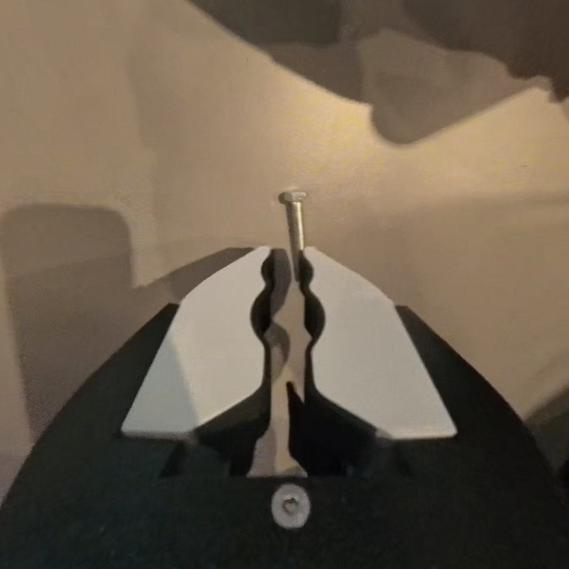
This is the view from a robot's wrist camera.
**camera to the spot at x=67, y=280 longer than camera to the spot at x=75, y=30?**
yes

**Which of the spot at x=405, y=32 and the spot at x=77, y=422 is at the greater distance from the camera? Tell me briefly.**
That would be the spot at x=405, y=32.

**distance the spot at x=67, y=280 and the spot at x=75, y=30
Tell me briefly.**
About 9.8 cm, straight-line.

